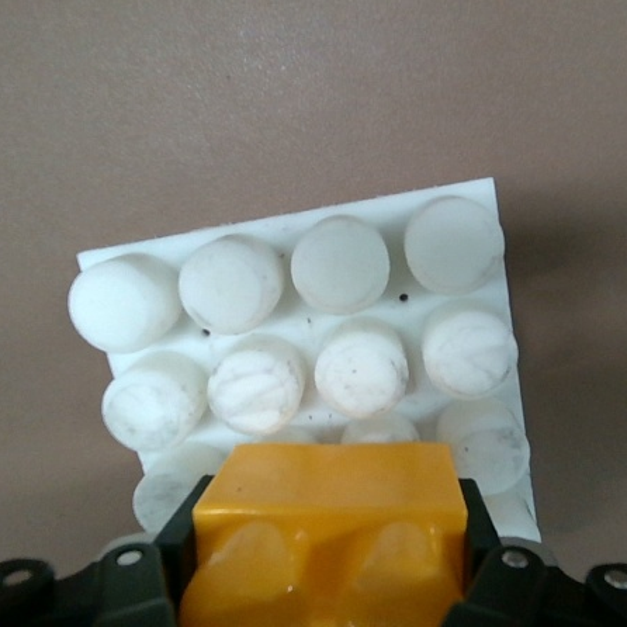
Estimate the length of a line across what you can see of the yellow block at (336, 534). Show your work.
Physical span ~ 5.9 cm
Opposite edges: (196, 534), (466, 534)
Span in pixels = 466 - 196 = 270 px
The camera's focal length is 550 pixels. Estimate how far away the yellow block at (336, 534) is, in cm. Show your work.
Distance = focal length * physical span / span in pixels = 550 * 5.9 / 270 = 12.0 cm
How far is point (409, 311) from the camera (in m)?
0.156
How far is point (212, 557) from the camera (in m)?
0.110
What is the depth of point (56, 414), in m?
0.179
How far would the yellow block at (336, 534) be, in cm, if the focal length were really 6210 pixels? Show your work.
Distance = focal length * physical span / span in pixels = 6210 * 5.9 / 270 = 135.7 cm
